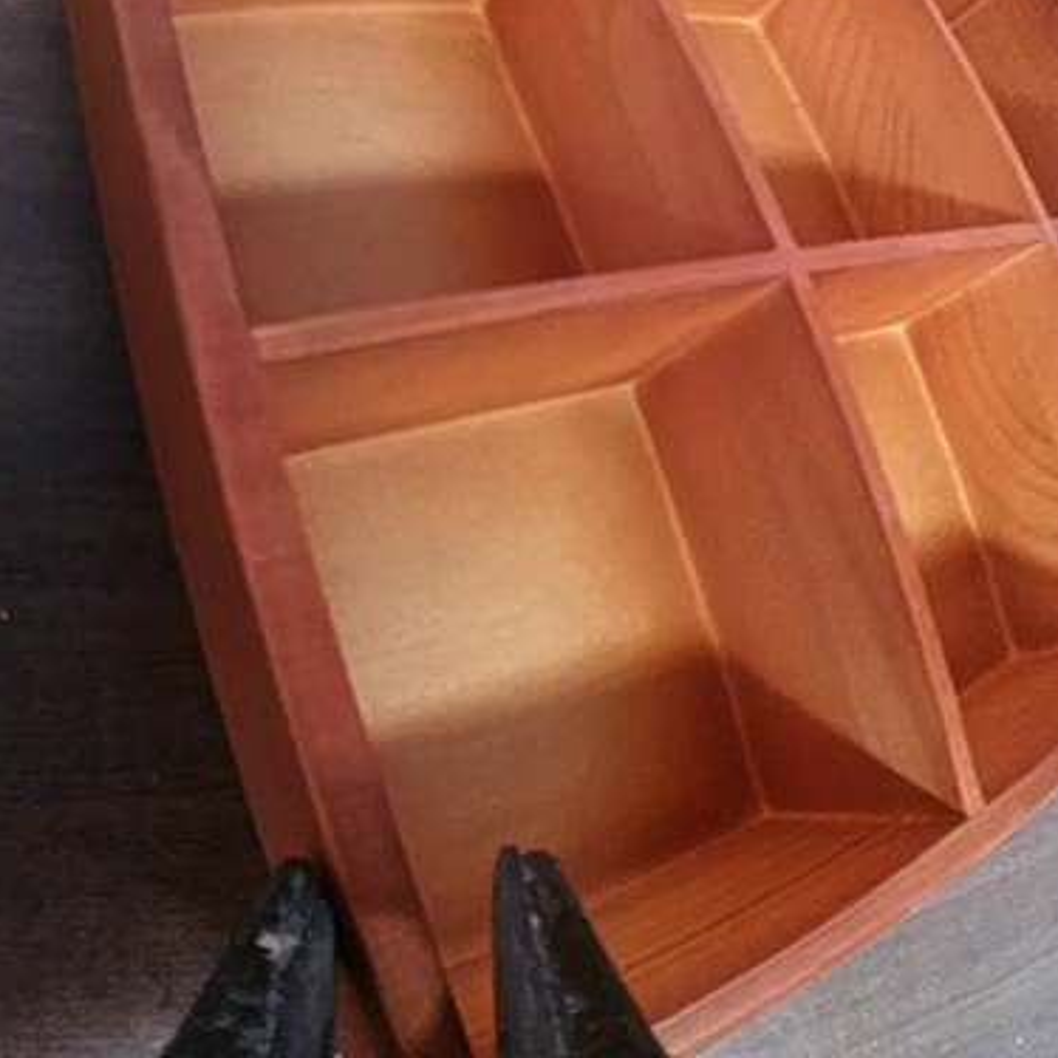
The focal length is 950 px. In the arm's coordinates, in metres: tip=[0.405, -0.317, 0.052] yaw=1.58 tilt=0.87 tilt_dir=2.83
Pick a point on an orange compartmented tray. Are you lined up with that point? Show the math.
Orange compartmented tray: at (657, 493)
Where the gripper would land if it went straight down: (414, 892)
Gap right in the image ≈ 0.059 m
Gap up in the image ≈ 0.060 m
Image right, in the arm's axes = (cos(yaw), sin(yaw)) = (cos(1.58), sin(1.58)) = (-0.009, 1.000)
Image up, in the arm's axes = (-sin(yaw), cos(yaw)) = (-1.000, -0.009)
Move = gap right × image right + gap up × image up = 0.059 × (-0.009, 1.000) + 0.060 × (-1.000, -0.009) = (-0.061, 0.058) m
Target = tip + move = (0.405, -0.317) + (-0.061, 0.058) = (0.344, -0.259) m
Distance to move = √((-0.061)² + 0.058²) = 0.084 m
Lined up (within 0.02 m)? 0.084 ≥ 0.02, so no
